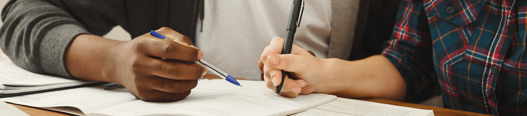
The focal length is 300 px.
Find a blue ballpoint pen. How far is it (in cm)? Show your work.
Location: (205, 64)
Opposite edges: (150, 31), (242, 86)
Span in the image = √((242 − 150)² + (86 − 31)²) = 107 px
Actual span ≈ 13.5 cm
Depth = focal length × actual span / span in the image = 300 × 13.5 / 107 = 37.9 cm
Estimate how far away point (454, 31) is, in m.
0.481
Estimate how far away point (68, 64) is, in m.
0.470
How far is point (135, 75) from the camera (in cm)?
36.2
